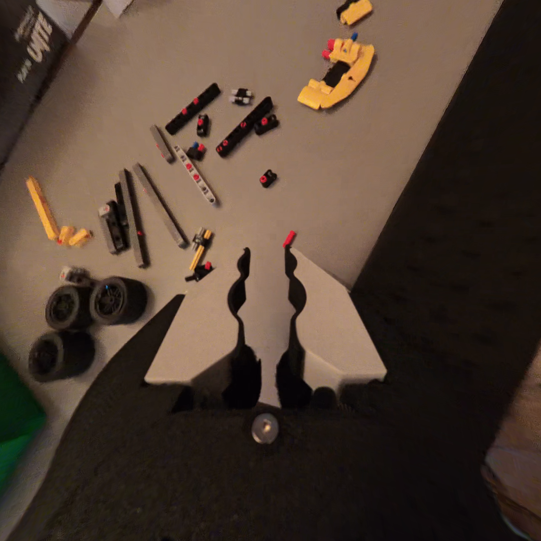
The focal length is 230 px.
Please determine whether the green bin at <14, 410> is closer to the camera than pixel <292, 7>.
Yes.
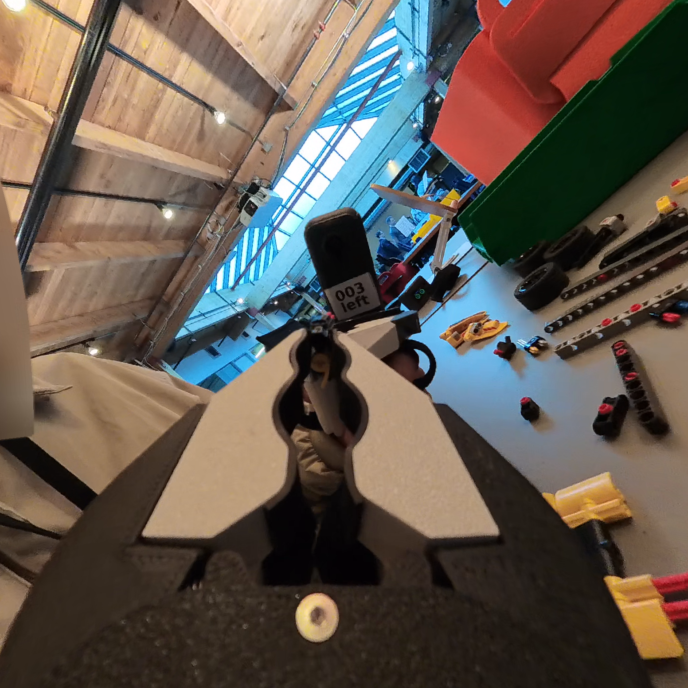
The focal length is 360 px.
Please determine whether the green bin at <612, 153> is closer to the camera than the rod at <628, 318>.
No.
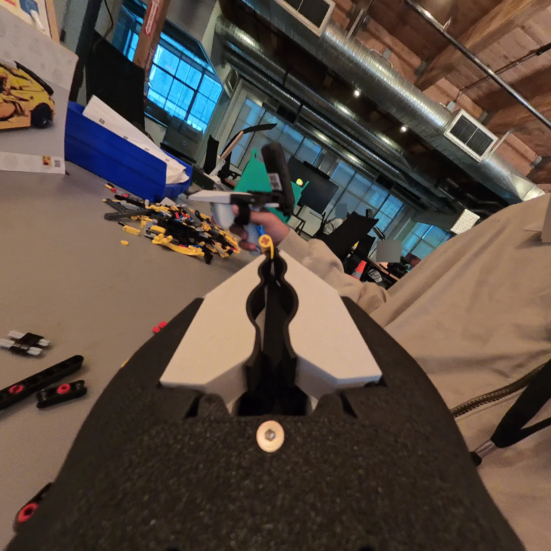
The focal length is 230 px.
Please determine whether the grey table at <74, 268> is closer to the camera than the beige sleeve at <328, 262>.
Yes.
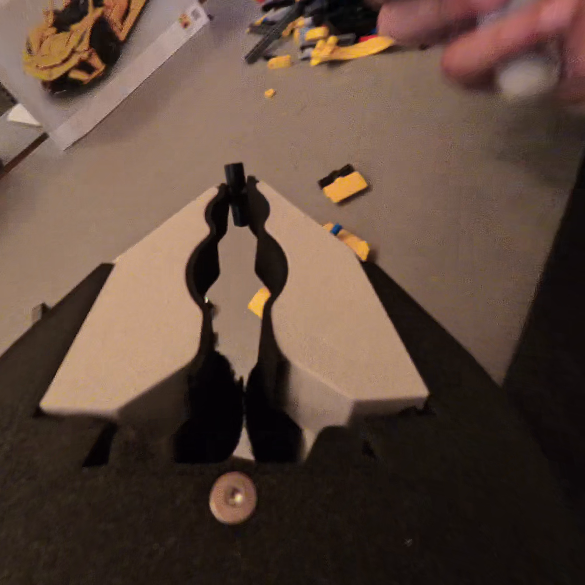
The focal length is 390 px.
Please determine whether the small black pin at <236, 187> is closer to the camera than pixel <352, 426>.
No.
